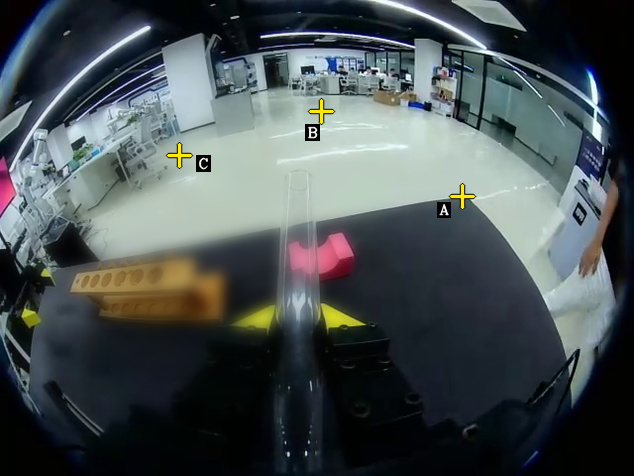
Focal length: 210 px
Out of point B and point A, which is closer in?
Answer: Point A
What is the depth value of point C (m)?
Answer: 2.90m
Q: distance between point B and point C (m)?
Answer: 2.91m
